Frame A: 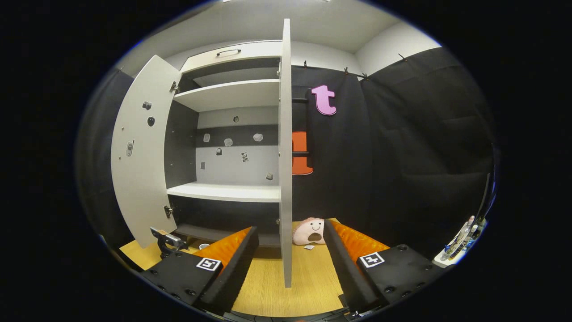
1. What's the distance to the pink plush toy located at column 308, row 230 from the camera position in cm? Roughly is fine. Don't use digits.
sixty-nine centimetres
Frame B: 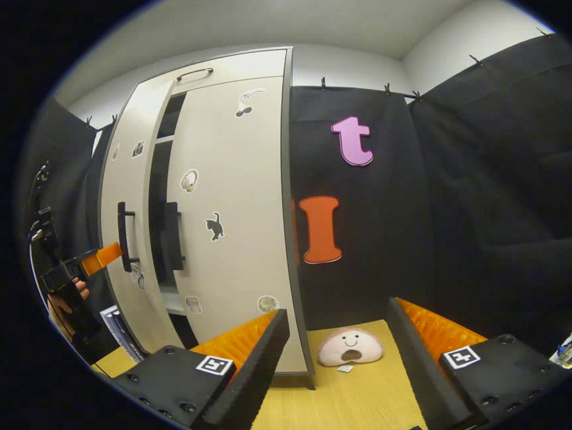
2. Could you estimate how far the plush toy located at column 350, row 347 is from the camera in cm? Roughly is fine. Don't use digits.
sixty-one centimetres
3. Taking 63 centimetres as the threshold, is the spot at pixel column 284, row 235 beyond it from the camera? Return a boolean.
false
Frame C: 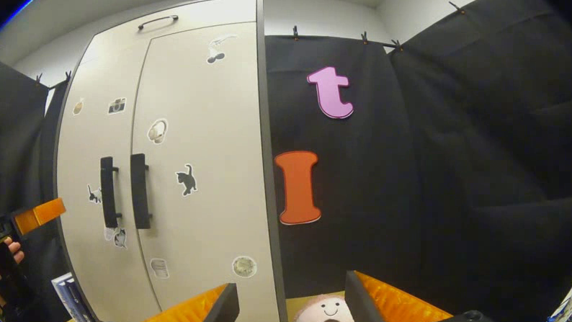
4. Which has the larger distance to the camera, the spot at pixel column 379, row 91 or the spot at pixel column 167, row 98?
the spot at pixel column 379, row 91
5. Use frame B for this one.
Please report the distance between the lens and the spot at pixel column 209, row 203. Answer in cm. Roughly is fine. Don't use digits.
forty-two centimetres
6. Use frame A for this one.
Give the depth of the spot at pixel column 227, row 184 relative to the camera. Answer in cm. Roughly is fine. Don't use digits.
seventy-two centimetres
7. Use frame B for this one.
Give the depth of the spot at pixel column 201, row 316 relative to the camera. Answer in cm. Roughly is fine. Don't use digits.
forty-two centimetres
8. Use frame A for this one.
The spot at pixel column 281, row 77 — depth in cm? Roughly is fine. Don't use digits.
nineteen centimetres
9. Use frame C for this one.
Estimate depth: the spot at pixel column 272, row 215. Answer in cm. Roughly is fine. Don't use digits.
thirty-nine centimetres
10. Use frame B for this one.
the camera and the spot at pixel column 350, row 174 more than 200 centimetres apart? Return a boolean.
false
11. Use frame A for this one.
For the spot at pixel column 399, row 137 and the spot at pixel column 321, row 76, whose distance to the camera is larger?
the spot at pixel column 321, row 76
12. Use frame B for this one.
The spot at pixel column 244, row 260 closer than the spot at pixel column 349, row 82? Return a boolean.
true
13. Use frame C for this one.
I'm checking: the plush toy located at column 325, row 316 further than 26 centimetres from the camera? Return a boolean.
true
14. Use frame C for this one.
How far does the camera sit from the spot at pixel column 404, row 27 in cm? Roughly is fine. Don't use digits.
one hundred forty centimetres
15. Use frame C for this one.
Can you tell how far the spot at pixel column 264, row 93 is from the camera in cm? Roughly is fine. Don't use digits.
forty-two centimetres
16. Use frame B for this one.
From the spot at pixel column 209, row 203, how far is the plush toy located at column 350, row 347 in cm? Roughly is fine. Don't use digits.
seventy centimetres
